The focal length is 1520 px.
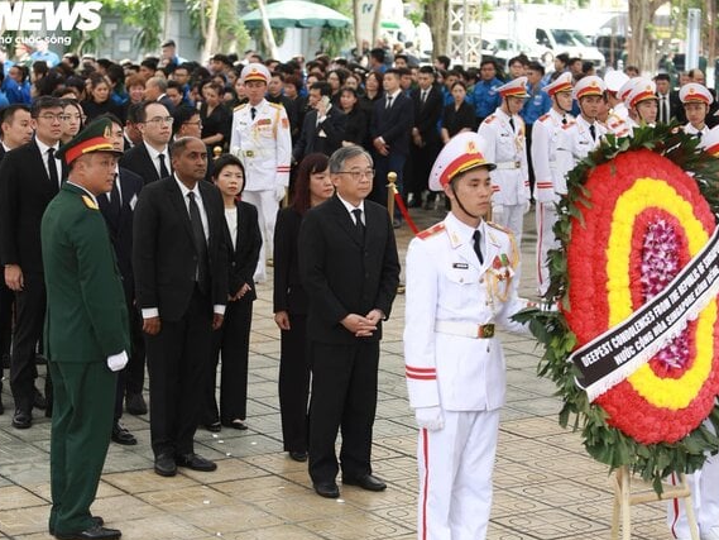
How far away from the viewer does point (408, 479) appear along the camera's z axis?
8781 millimetres

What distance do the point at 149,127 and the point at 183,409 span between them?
2.37 metres

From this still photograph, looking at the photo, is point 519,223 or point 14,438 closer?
point 14,438

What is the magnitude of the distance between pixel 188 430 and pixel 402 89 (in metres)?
13.1

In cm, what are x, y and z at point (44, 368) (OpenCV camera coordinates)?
(-246, 77, 1186)

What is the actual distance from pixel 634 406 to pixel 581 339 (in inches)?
15.6

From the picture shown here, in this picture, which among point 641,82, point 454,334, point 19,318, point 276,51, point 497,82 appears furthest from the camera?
point 276,51

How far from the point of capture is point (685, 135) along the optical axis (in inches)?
268

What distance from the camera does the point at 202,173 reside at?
353 inches

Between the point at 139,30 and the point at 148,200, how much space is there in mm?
35709

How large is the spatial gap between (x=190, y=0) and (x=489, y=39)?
39.3ft

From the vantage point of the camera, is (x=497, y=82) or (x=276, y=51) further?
(x=276, y=51)

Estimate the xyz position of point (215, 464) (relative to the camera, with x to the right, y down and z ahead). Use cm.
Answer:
(-85, 115, 896)

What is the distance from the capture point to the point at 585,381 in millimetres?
6519

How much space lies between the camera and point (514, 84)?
50.4 ft

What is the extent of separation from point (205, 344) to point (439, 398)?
2766 mm

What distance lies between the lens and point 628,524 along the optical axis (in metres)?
6.67

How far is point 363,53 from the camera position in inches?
1600

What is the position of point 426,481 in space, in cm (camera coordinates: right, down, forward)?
(29, 92, 666)

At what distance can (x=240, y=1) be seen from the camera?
1856 inches

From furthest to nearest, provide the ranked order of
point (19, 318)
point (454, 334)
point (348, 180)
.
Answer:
1. point (19, 318)
2. point (348, 180)
3. point (454, 334)

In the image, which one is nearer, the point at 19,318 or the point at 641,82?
the point at 19,318

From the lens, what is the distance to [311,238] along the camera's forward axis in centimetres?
848
